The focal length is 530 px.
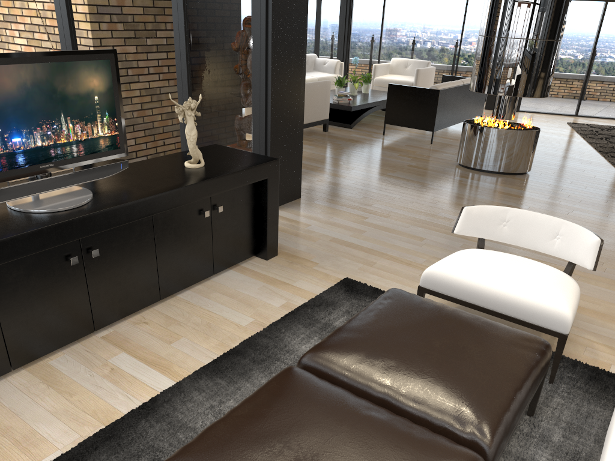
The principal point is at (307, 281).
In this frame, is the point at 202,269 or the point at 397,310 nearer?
the point at 397,310

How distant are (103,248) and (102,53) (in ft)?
3.28

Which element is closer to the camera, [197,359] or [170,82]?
[197,359]

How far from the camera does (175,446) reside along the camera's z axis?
2.24m

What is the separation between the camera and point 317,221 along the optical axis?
15.4 feet

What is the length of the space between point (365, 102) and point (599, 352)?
651 centimetres

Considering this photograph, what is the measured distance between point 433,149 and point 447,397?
611 cm

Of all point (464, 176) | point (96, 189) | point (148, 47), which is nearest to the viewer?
point (96, 189)

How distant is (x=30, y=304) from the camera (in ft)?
8.48

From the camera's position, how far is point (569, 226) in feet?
9.79

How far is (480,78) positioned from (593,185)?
1801 millimetres

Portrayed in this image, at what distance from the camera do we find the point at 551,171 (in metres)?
6.59

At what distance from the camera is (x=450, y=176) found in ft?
20.3

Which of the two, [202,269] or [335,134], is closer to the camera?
[202,269]

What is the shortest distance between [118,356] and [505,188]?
4642mm

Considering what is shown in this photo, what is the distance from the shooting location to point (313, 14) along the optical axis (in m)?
10.9

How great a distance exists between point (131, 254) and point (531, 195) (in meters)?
4.40

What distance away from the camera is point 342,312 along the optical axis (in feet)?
10.8

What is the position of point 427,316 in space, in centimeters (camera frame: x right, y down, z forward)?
(54, 16, 237)

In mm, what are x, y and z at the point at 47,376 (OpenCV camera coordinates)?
(-1293, 472, 2640)

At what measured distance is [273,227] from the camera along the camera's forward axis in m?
3.88

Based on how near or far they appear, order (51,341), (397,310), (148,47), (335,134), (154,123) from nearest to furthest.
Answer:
(397,310)
(51,341)
(148,47)
(154,123)
(335,134)

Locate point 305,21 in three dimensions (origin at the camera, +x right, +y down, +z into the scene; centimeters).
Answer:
(-2, -222, 453)
